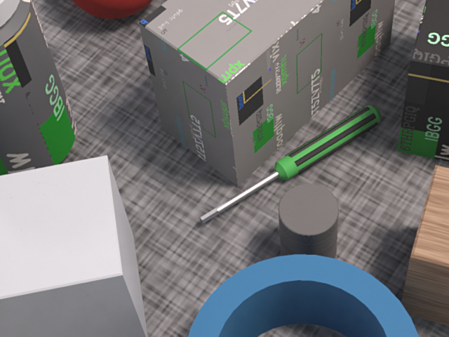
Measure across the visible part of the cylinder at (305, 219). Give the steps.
Real span ≈ 2.8 cm
Opposite edges: (278, 219), (337, 221)
Span in the image = √((337 - 278)² + (221 - 219)²) = 59 px
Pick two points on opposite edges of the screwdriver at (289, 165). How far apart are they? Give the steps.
Real span ≈ 11.7 cm
Opposite edges: (201, 221), (379, 110)
Span in the image = √((379 - 201)² + (221 - 110)²) = 210 px
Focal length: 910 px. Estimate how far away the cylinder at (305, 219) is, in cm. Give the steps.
Depth = focal length · real span / span in the image = 910 · 2.8 / 59 = 43.2 cm
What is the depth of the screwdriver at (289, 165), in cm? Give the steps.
Depth = focal length · real span / span in the image = 910 · 11.7 / 210 = 50.7 cm
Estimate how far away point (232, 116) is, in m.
0.443
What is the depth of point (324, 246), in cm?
44.0
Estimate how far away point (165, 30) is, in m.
0.441
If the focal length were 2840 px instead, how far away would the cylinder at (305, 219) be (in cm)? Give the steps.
Depth = focal length · real span / span in the image = 2840 · 2.8 / 59 = 134.8 cm
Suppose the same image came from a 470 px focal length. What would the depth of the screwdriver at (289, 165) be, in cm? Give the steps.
Depth = focal length · real span / span in the image = 470 · 11.7 / 210 = 26.2 cm
